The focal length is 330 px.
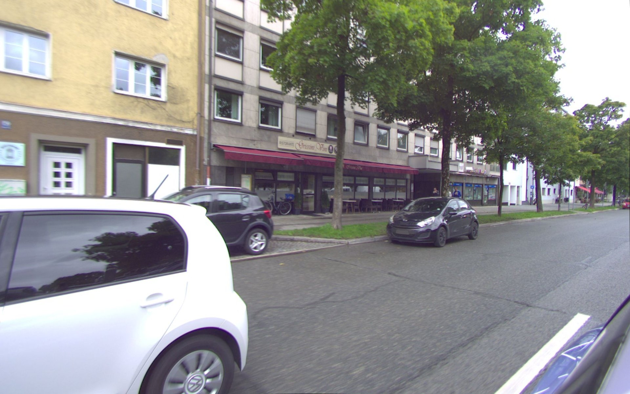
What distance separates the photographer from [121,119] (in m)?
11.7

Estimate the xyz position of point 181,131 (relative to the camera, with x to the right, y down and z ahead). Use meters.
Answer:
(-5.21, -2.39, 13.12)

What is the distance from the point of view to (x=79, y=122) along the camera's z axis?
432 inches

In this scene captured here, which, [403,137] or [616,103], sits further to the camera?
[616,103]

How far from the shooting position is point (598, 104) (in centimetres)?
3818

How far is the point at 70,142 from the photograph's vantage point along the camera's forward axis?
10828mm

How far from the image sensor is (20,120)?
9983 mm

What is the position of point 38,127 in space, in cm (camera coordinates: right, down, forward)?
(-857, -199, 1025)

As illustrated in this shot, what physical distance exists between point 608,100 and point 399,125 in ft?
106

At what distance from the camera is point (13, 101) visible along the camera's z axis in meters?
9.88

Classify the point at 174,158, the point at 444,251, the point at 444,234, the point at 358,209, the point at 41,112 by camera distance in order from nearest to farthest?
the point at 444,251, the point at 444,234, the point at 41,112, the point at 174,158, the point at 358,209

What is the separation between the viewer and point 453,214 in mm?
10065

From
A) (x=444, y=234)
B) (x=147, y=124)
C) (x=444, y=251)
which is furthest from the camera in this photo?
(x=147, y=124)

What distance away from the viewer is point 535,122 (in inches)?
706

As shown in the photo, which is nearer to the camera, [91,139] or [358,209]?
[91,139]

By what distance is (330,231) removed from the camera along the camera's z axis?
10.6m

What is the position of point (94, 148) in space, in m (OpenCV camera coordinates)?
(-7.47, -1.48, 11.23)

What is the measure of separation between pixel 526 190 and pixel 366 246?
4335cm

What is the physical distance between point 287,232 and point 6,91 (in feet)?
30.9

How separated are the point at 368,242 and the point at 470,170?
2469 centimetres

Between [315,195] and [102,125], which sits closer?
[102,125]

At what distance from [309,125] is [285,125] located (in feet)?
5.34

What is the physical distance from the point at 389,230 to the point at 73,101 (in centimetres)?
1119
